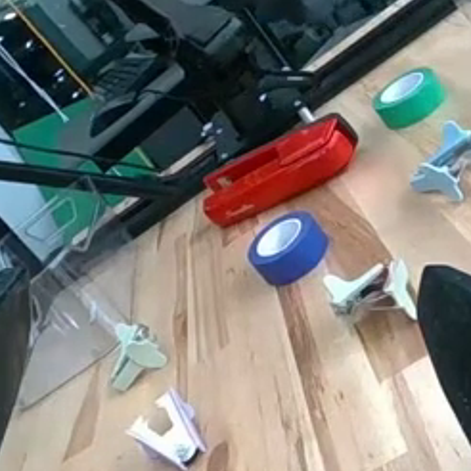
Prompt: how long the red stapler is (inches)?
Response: 6.7

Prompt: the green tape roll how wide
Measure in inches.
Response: 2.2

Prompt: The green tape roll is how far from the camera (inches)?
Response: 21.7

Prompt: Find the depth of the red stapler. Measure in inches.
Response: 22.9

